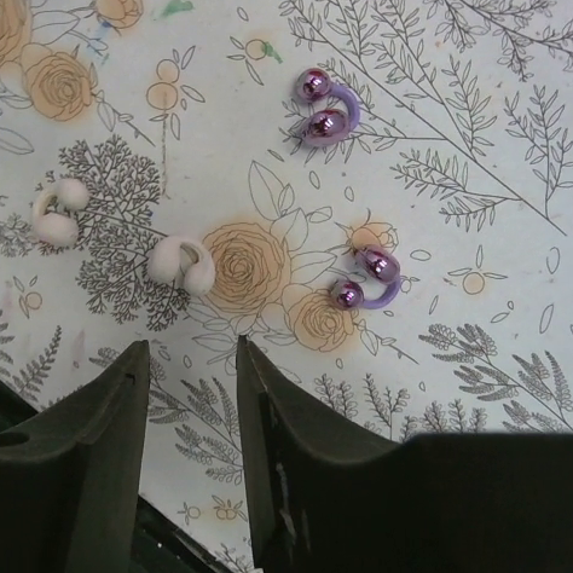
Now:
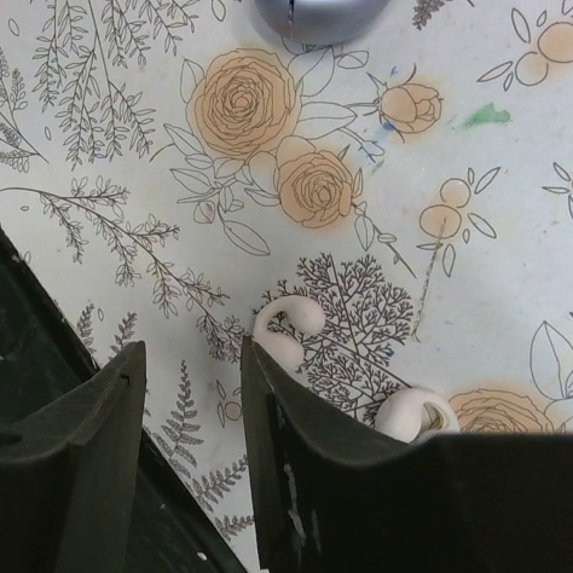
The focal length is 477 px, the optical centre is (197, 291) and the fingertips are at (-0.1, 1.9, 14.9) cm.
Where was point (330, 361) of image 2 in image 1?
[104, 233]
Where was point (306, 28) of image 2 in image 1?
out of view
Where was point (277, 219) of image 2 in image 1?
[33, 118]
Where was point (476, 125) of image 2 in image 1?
[170, 14]
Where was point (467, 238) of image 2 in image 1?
[184, 106]
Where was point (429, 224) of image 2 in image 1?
[155, 99]
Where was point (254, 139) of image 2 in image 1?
out of view
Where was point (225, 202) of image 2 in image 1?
out of view
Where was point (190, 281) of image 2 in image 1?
out of view
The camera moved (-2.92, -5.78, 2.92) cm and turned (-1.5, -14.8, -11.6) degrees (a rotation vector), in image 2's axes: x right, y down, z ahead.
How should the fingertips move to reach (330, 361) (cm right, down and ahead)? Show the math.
Same point in image 1: (104, 233)
Lens distortion: small
With the camera's turn undone = (104, 233) rotated by (1.5, 14.8, 11.6) degrees = (242, 216)
Shift in y = 216 − 361 = -145 px
Pixels from centre = 216 − 291 = -75 px
Depth = (focal length × move down − pixels from centre × move ahead) / shift = (477 × (-5.78) − (-75) × 2.92) / (-145) = (-2757.06 − (-219)) / (-145) = -2538.06 / (-145) = 17.5 cm
Right of the camera = (x − centre x) × depth / focal length = (330 − 197) × 17.5 / 477 = 4.9 cm
Down from the camera = (y − centre y) × depth / focal length = (361 − 291) × 17.5 / 477 = 2.6 cm
From the fingertips = (right, down, depth) − fingertips = (4.9, 2.6, 17.5) − (-0.1, 1.9, 14.9) = (5.0, 0.7, 2.6) cm
Would closing now pinch that exact spot? no
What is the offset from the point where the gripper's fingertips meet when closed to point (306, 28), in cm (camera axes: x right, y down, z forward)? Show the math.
Same point in image 1: out of view, so can't triangulate
Depth ≈ 14.5 cm
Right of the camera = (x − centre x) × depth / focal length = (306 − 197) × 14.5 / 477 = 3.3 cm
Down from the camera = (y − centre y) × depth / focal length = (28 − 291) × 14.5 / 477 = -8.0 cm
From the fingertips = (right, down, depth) − fingertips = (3.3, -8.0, 14.5) − (-0.1, 1.9, 14.9) = (3.4, -9.9, -0.4) cm
Would closing now pinch that exact spot? no
